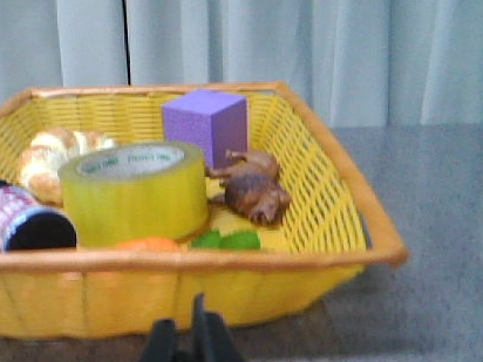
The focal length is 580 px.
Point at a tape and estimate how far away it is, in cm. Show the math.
Location: (133, 189)
Endpoints: (62, 200), (205, 186)
Size in the image = sqrt((205 - 62)^2 + (200 - 186)^2) = 144 px
Real size: about 10.5 cm
Depth = focal length * real size / size in the image = 580 * 10.5 / 144 = 42.3 cm
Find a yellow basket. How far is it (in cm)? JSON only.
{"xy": [99, 293], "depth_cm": 27.9}
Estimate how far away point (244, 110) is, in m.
0.551
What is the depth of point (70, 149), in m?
0.510
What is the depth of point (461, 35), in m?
0.700
